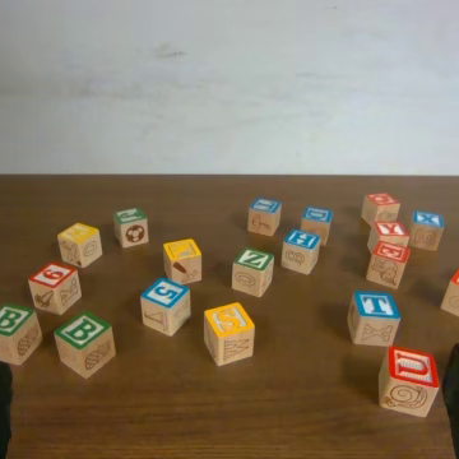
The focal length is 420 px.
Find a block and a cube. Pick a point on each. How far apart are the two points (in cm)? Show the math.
Block: pixel (8, 330), depth ≈ 29.9 cm
Cube: pixel (84, 339), depth ≈ 29.3 cm
Offset across the image ≈ 5.8 cm
Depth offset = 29.9 - 29.3 = 0.6 cm
Distance = sqrt(offset across the image^2 + depth offset^2) = sqrt(5.8^2 + 0.6^2) = 5.8 cm
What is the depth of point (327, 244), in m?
0.462
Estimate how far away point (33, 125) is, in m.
0.584
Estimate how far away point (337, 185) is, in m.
0.598
